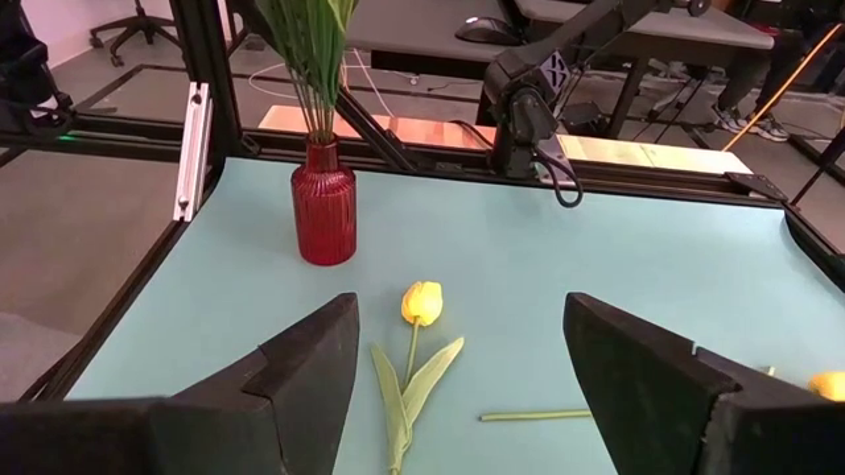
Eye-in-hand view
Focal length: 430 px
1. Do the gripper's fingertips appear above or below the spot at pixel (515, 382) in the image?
The gripper's fingertips appear above the spot at pixel (515, 382) in the image.
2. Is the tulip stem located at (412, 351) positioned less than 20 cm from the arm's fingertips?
no
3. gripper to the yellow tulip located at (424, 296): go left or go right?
Left, I think.
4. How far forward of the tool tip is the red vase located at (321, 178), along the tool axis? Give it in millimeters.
Around 271 mm forward.
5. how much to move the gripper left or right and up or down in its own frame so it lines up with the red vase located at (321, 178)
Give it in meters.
To center the red vase located at (321, 178) on the tool axis, the gripper moves 0.105 m left and 0.027 m down.
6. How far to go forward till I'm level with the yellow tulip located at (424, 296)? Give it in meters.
0.230 m along the approach axis.
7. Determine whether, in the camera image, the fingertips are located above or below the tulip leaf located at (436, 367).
In the camera image, the fingertips are above the tulip leaf located at (436, 367).
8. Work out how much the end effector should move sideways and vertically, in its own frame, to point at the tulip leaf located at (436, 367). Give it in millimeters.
It's 6 mm left and 154 mm down in the gripper's frame.
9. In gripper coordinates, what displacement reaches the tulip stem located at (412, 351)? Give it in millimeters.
In the end effector's frame, the offset from the fingertips to the tulip stem located at (412, 351) is 26 mm left, 159 mm down and 205 mm forward.
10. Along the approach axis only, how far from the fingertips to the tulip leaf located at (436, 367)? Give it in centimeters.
17.8 cm along the approach axis.
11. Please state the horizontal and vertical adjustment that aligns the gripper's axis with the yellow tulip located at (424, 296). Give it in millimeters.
It's 16 mm left and 120 mm down.
